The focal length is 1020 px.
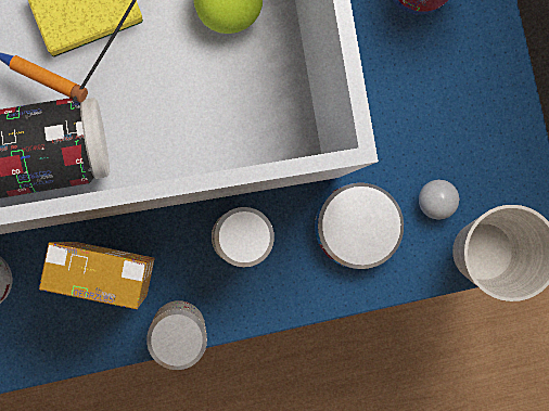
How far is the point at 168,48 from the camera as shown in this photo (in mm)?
1029

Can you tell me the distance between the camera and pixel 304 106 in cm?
103.9

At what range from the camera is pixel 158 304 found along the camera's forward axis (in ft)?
3.358

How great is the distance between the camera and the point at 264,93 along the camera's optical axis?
1.036 metres

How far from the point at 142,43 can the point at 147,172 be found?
0.131m

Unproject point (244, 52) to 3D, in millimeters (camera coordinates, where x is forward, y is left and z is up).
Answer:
(1036, 30, 155)

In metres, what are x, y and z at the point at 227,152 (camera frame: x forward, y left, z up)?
(1.031, 0.048, 0.054)

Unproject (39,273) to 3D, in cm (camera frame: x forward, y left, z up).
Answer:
(101.5, 23.6, -6.9)

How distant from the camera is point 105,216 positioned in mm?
1014

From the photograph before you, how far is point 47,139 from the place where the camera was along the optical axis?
933 millimetres

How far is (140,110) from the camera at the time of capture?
1.025 meters

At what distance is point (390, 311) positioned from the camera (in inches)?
68.73

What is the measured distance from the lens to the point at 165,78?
3.374ft
